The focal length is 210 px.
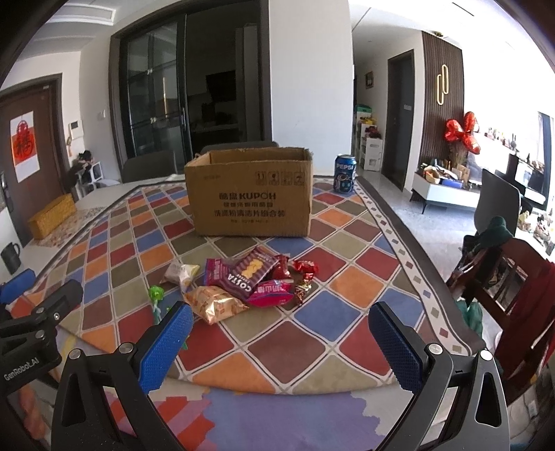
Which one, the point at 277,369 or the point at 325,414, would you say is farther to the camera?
the point at 277,369

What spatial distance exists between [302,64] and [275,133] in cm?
57.1

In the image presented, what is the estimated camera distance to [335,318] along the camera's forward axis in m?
0.252

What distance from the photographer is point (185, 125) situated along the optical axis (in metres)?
1.472

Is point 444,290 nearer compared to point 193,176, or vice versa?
point 444,290

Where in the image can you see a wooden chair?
(523,258)

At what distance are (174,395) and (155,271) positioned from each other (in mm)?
230

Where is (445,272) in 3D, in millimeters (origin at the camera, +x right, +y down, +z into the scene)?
(1275, 256, 1275)

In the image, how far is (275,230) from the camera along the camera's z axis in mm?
400

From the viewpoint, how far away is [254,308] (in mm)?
275

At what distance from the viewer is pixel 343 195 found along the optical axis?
589mm

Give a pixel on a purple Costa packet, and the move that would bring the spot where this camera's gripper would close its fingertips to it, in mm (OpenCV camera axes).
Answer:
(253, 274), offset (-38, 12, 159)

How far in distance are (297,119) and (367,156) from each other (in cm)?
238.4

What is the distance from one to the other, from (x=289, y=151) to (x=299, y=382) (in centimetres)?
43.3

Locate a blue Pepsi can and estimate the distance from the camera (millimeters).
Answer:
(344, 173), 563 millimeters

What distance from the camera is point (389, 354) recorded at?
0.077 m

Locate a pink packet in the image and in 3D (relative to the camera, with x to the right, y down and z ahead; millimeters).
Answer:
[272, 293], at (-9, 65, 247)

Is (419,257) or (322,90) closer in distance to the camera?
(419,257)

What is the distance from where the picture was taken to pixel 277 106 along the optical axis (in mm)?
1301

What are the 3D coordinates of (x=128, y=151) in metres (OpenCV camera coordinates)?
(-1.488, -0.862, 1.578)

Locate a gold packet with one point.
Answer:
(217, 307)

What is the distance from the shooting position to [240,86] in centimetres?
140.6
